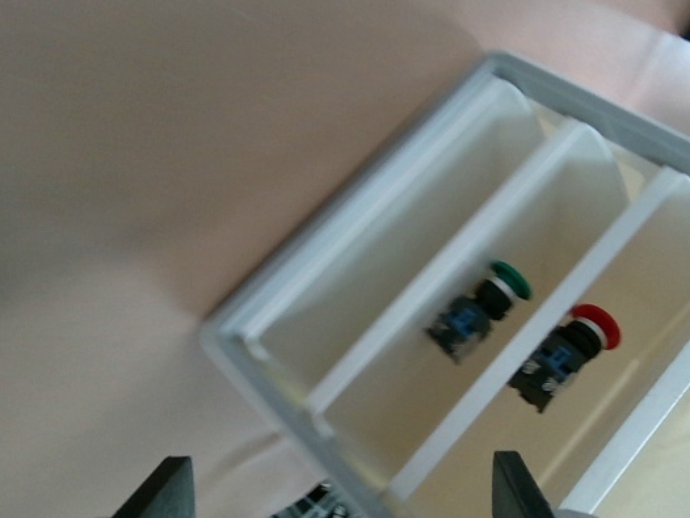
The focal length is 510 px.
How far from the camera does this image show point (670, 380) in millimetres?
218

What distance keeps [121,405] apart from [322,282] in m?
0.15

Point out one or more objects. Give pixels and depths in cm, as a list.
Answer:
- red-capped button (564, 357): 29.4 cm

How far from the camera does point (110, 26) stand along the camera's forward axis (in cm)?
18.7

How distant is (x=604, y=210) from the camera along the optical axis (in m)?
0.32

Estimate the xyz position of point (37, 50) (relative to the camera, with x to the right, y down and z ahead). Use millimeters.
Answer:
(-102, -69, 177)

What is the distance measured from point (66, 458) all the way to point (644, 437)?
322 mm

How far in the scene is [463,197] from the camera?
0.36 m

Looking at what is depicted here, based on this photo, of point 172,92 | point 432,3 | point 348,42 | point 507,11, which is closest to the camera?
point 172,92

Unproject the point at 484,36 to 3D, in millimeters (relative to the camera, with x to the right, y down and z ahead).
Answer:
(96, -152, 345)

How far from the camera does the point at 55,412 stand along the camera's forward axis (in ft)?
0.94

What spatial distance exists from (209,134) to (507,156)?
21.7 cm

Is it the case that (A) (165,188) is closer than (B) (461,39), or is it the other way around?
(A) (165,188)

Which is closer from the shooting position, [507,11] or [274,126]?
[274,126]

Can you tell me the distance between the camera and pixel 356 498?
0.26 m

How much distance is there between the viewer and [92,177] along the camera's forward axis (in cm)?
21.8

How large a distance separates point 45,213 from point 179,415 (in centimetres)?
20.8

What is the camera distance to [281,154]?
0.28 m
